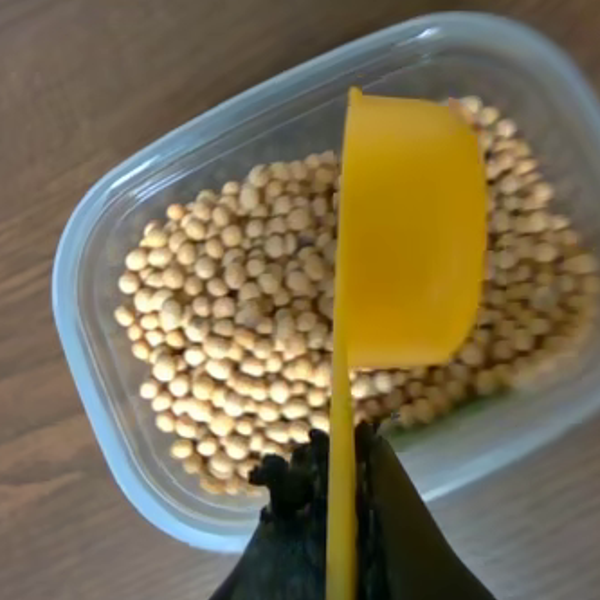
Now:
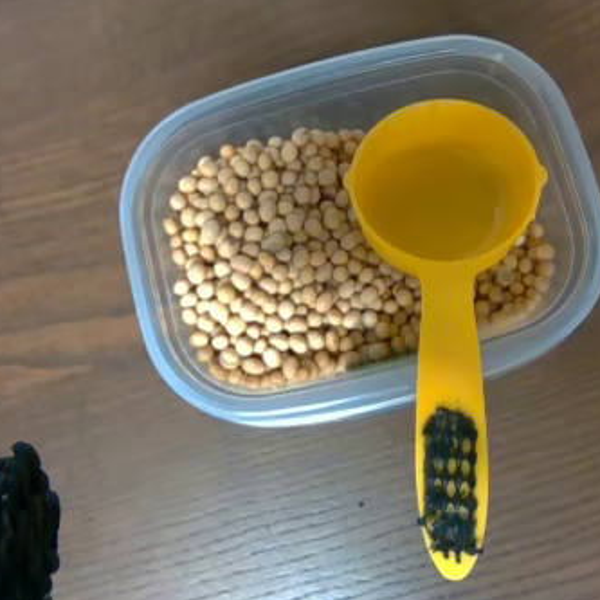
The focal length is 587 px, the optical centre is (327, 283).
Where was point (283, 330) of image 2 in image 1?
[281, 417]
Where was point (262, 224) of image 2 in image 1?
[231, 293]
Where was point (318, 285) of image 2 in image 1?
[313, 353]
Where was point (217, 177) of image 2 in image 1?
[168, 245]
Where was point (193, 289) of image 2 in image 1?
[164, 387]
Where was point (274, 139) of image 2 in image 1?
[229, 185]
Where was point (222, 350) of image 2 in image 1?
[211, 456]
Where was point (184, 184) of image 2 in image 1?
[133, 261]
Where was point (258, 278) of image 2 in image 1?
[239, 359]
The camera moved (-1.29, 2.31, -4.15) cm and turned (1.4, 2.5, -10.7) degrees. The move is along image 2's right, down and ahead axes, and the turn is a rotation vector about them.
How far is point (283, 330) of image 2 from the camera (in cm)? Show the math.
Match in image 1: (281, 417)
Lens distortion: small
Without the rotation = (281, 417) rotated by (-1.4, -2.5, 10.7) degrees = (229, 419)
Shift in y = 419 - 330 = 89 px
Pixels from centre = 419 - 283 = 136 px
Depth = (focal length * move down - pixels from centre * move ahead) / shift = (587 * 2.31 - 136 * (-4.15)) / 89 = (1355.97 - (-564.4)) / 89 = 1920.37 / 89 = 21.6 cm
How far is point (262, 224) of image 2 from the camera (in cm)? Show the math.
Match in image 1: (231, 293)
Lens distortion: small
Without the rotation = (231, 293) rotated by (-1.4, -2.5, 10.7) degrees = (203, 287)
Shift in y = 287 - 224 = 63 px
Pixels from centre = 287 - 283 = 4 px
Depth = (focal length * move down - pixels from centre * move ahead) / shift = (587 * 2.31 - 4 * (-4.15)) / 63 = (1355.97 - (-16.6)) / 63 = 1372.57 / 63 = 21.8 cm
